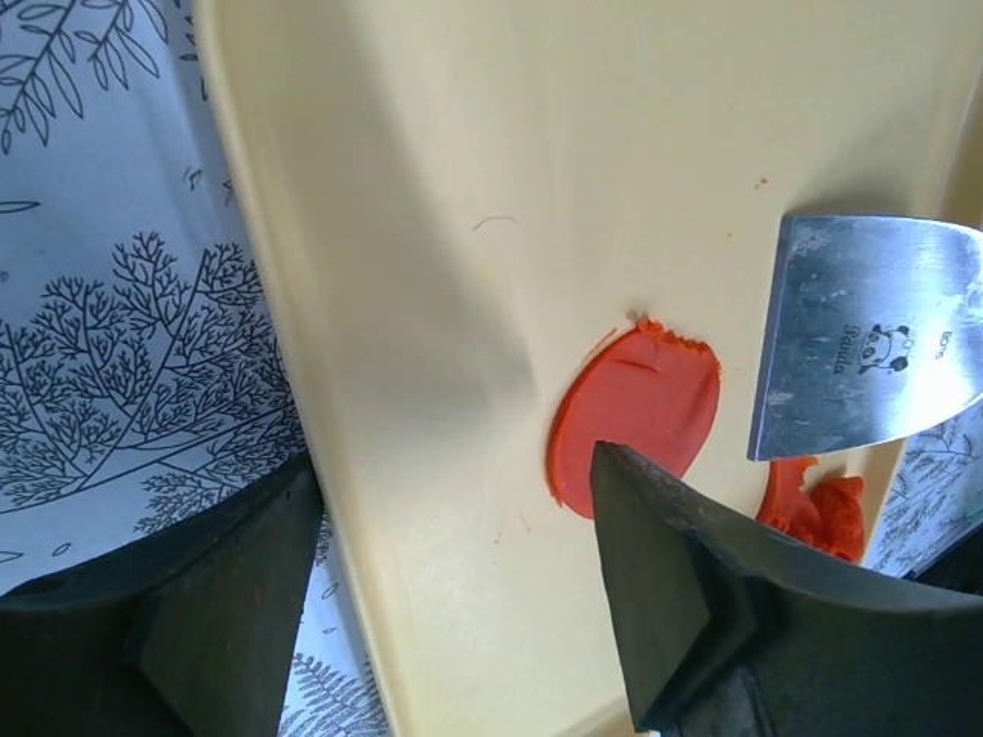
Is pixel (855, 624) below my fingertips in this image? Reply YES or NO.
YES
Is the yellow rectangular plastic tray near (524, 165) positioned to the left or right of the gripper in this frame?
right
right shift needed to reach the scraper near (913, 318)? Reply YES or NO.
YES
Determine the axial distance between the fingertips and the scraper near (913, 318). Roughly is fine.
about 6 cm
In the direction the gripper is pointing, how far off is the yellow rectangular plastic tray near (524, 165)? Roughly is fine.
about 4 cm
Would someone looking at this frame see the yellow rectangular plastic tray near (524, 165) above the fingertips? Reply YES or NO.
YES
